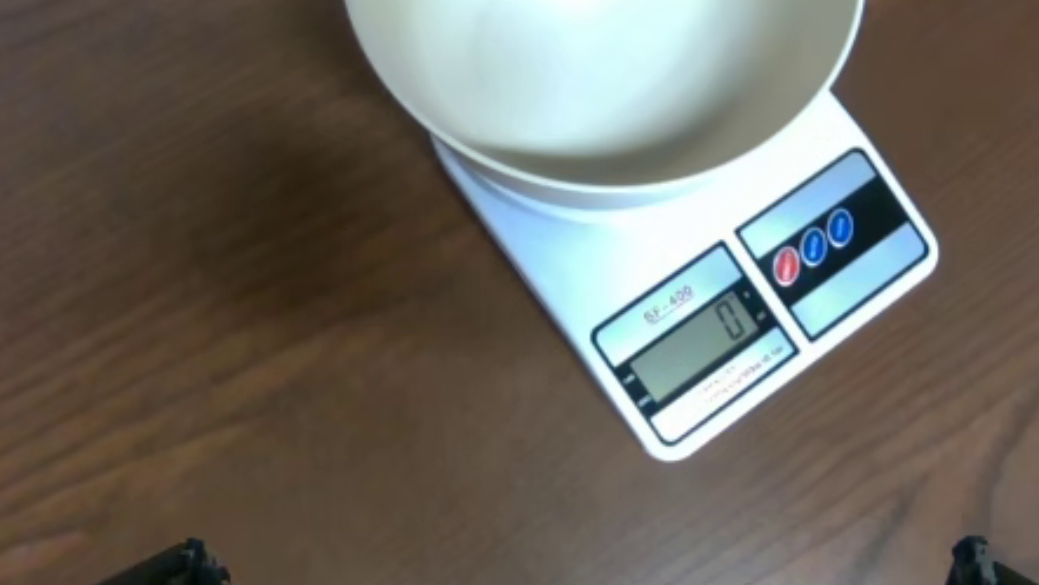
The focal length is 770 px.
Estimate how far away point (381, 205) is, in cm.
32.5
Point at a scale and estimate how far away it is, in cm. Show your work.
Location: (704, 290)
Endpoints: (549, 310), (837, 103)
Size in pixels = √((837 − 549)² + (310 − 103)²) = 355 px
Actual size ≈ 15.1 cm
Depth = focal length × actual size / size in pixels = 770 × 15.1 / 355 = 32.8 cm
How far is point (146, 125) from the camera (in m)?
0.326
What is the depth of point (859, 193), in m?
0.319
